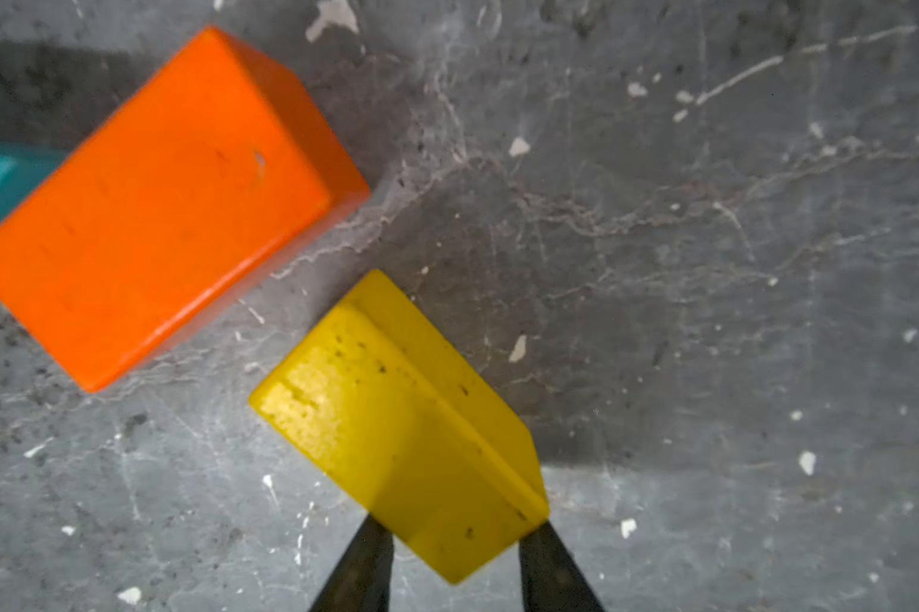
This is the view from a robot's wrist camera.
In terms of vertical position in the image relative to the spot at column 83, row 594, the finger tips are further up.
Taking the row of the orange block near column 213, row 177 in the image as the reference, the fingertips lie below it.
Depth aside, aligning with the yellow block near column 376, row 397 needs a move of 0.7 inches left and 1.5 inches up.
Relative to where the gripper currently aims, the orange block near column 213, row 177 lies 1.6 inches left and 3.0 inches up.
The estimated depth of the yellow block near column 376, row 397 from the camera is 3.0 inches.
